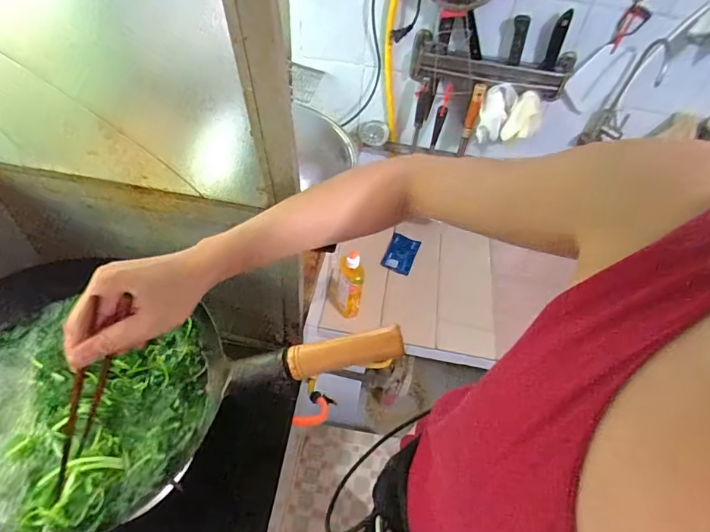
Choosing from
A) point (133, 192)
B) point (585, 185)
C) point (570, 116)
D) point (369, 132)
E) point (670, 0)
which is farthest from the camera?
point (369, 132)

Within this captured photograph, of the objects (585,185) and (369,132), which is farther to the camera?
(369,132)

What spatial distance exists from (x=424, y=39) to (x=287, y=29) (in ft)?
1.08

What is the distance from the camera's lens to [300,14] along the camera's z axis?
1033 mm

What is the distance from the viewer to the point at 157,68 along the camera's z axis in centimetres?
96.2

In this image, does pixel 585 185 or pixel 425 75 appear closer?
pixel 585 185

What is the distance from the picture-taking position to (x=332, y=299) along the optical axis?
47.32 inches

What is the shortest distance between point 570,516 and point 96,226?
666 mm

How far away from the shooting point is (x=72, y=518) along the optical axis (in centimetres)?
41.8

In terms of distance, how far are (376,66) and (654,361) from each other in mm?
983

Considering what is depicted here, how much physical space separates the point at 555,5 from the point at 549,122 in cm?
25.4

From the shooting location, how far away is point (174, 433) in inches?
19.29

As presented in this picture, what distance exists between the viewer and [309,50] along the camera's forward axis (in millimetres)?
1139

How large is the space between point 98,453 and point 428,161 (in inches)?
17.44

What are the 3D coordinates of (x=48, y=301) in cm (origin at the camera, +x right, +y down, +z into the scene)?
(-39.7, 4.7, 57.7)

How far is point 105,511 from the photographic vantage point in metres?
0.44

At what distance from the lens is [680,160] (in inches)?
9.17

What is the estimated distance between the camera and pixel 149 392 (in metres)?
0.51

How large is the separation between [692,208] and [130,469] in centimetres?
52.3

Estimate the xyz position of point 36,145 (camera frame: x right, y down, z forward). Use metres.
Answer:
(-0.377, -0.142, 0.529)

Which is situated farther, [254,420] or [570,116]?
[570,116]

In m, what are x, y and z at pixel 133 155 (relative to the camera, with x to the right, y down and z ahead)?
(-0.256, -0.127, 0.514)

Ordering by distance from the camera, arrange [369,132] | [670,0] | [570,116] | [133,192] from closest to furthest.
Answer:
[133,192] → [670,0] → [570,116] → [369,132]
